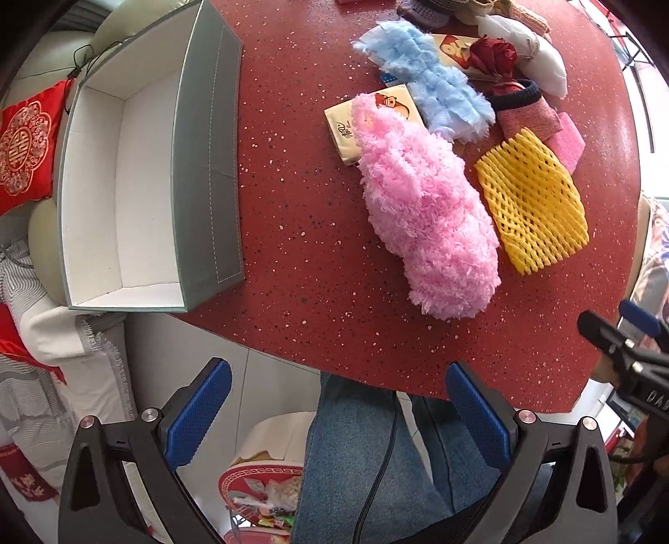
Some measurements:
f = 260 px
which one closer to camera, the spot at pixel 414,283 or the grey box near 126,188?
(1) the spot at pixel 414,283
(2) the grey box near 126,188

1

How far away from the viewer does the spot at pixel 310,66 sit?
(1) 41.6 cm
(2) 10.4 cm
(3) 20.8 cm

3

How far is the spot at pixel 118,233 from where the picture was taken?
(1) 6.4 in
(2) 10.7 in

2

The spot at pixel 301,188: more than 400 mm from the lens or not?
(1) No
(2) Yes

1

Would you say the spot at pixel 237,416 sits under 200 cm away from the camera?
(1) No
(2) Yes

2

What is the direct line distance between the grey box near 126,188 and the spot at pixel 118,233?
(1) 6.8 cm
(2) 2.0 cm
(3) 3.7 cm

1

